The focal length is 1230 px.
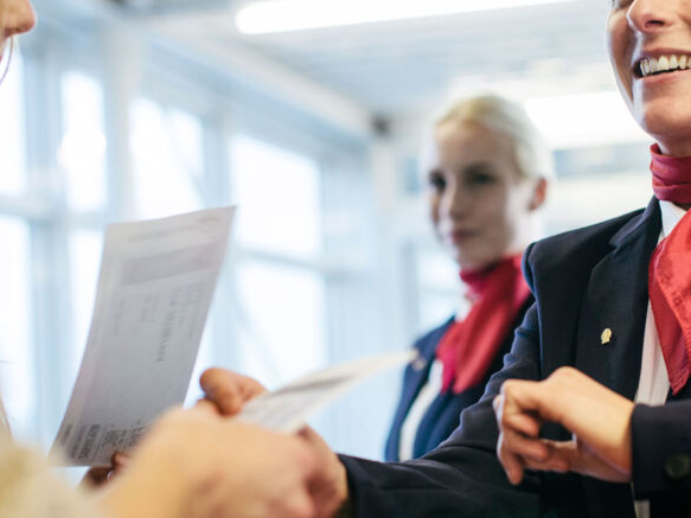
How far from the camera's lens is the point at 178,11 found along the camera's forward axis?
8818mm

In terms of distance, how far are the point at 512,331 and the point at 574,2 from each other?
7431 mm

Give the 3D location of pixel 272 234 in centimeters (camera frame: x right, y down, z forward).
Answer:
(-72, -25, 1235)

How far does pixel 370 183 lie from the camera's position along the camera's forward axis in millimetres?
14140

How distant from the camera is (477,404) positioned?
184 cm

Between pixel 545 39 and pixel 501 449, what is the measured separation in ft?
32.6

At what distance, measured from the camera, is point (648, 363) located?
5.46ft

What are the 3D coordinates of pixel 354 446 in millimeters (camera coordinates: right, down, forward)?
(114, 2079, 13788)

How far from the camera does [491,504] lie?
1.66 m

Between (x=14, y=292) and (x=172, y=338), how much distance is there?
6.77 meters

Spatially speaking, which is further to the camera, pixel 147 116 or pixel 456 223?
pixel 147 116

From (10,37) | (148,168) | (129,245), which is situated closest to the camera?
(129,245)

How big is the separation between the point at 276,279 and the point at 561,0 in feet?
14.5

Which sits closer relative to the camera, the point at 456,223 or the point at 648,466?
the point at 648,466

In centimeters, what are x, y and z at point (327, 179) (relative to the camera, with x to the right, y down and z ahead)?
(-20, -90, 1401)

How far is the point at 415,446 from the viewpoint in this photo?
3.23 meters

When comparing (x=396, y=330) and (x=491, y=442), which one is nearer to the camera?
(x=491, y=442)

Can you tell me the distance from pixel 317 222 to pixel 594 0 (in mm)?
4832

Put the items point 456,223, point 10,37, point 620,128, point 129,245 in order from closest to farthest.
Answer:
point 129,245 → point 10,37 → point 456,223 → point 620,128

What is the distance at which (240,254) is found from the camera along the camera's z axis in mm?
11066

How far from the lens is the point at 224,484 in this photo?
3.32 feet

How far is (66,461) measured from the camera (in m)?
1.57
